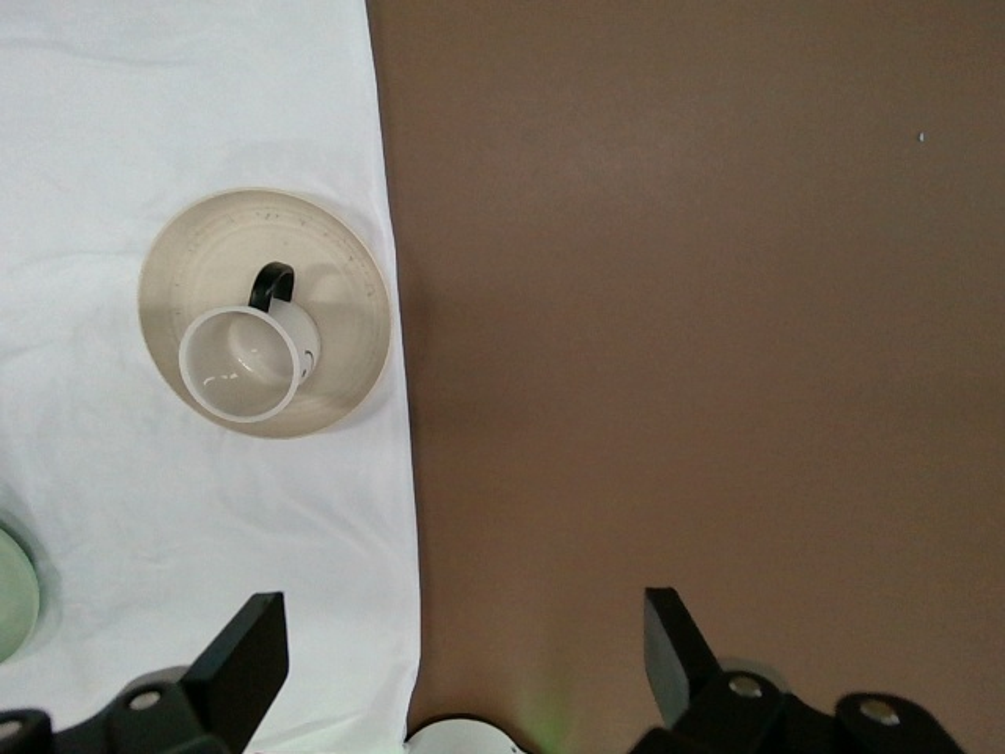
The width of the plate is 23 cm.
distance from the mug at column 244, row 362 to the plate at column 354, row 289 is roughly 13 cm
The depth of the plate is 55 cm.
